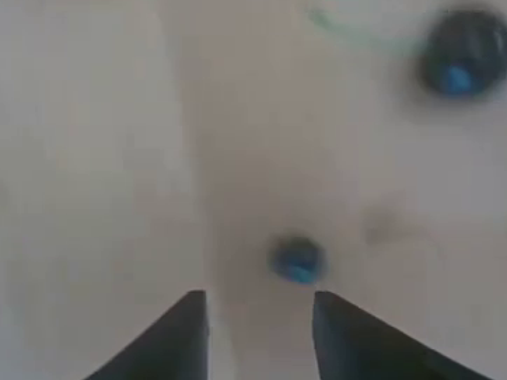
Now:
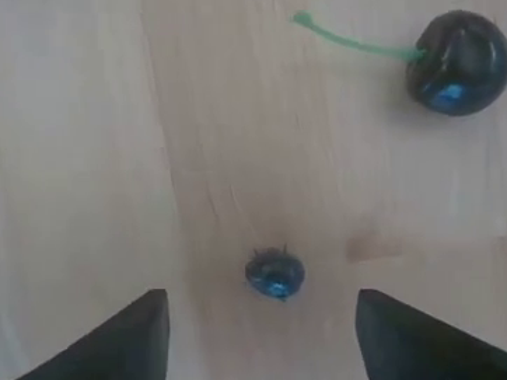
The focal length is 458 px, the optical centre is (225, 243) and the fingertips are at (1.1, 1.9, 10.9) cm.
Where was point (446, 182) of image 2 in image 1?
[457, 165]
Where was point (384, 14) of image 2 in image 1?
[394, 9]
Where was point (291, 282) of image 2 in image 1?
[315, 266]
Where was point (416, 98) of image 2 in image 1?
[425, 82]
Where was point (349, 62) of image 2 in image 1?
[363, 54]
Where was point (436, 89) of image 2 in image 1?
[443, 71]
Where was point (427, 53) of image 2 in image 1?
[436, 41]
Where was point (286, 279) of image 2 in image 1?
[309, 263]
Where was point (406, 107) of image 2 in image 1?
[417, 93]
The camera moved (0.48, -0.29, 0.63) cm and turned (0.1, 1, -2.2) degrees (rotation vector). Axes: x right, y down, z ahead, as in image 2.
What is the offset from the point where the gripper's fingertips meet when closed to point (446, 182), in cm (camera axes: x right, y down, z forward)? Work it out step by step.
Match in image 1: (457, 165)
Lens distortion: small
Corrected for the turn = (457, 165) rotated by (-0.1, -1, 2.2) degrees = (450, 175)
Parallax in y = 175 - 182 = -7 px, too small to triangulate
Depth ~ 12.9 cm
Right of the camera = (x - centre x) * depth / focal length = (446 - 225) * 12.9 / 458 = 6.2 cm
Down from the camera = (y - centre y) * depth / focal length = (182 - 243) * 12.9 / 458 = -1.7 cm
Offset = (right, down, depth) - fingertips = (6.2, -1.7, 12.9) - (1.1, 1.9, 10.9) = (5.1, -3.6, 2.0) cm
Between the fingers? no
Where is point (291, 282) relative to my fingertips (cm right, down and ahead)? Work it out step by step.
Match in image 1: (315, 266)
Lens distortion: small
Corrected for the turn = (315, 266) rotated by (-0.1, -1, 2.2) degrees = (306, 270)
Parallax in x = 306 - 291 = 15 px
Pixels from centre = 306 - 225 = 81 px
Depth = (focal length * move right - pixels from centre * move ahead) / parallax = (458 * 0.48 - 81 * 0.63) / 15 = (219.84 - 51.03) / 15 = 168.81 / 15 = 11.3 cm
Right of the camera = (x - centre x) * depth / focal length = (291 - 225) * 11.3 / 458 = 1.6 cm
Down from the camera = (y - centre y) * depth / focal length = (282 - 243) * 11.3 / 458 = 1.0 cm
Offset = (right, down, depth) - fingertips = (1.6, 1.0, 11.3) - (1.1, 1.9, 10.9) = (0.5, -0.9, 0.4) cm
Between the fingers? maybe
